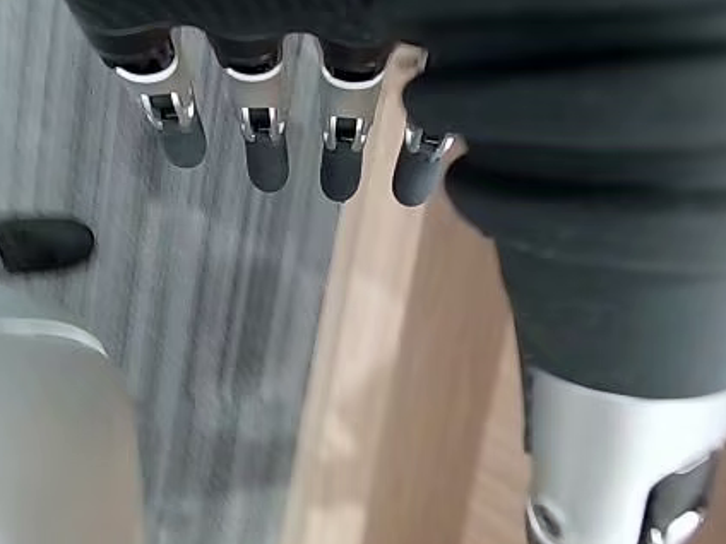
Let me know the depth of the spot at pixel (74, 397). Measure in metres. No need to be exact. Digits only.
0.22

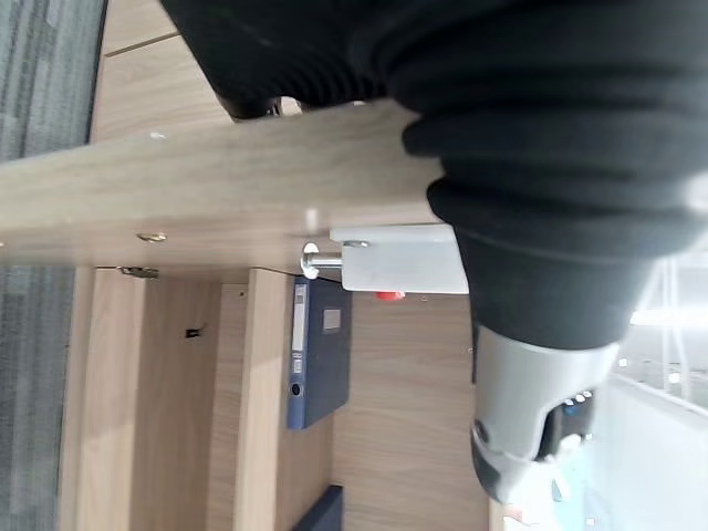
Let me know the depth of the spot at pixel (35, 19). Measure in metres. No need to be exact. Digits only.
0.65

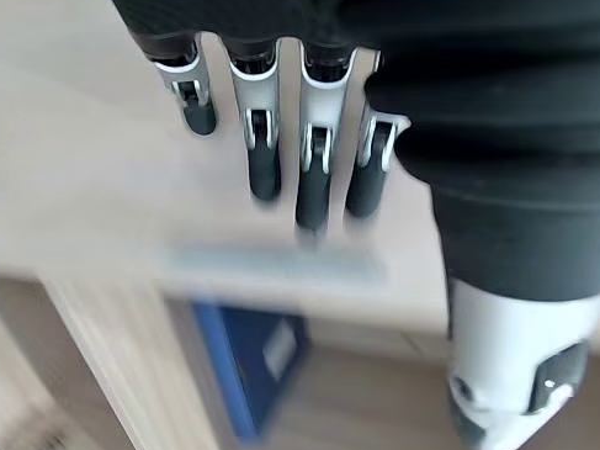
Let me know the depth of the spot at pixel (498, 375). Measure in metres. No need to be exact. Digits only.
0.08

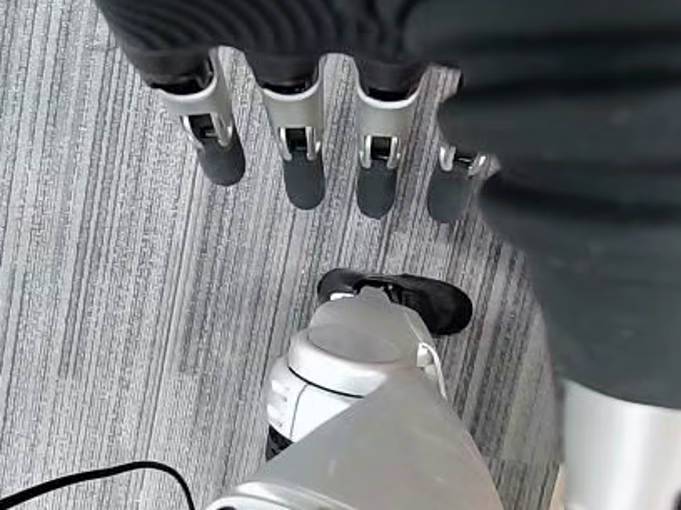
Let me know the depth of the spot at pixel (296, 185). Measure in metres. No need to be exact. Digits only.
0.19

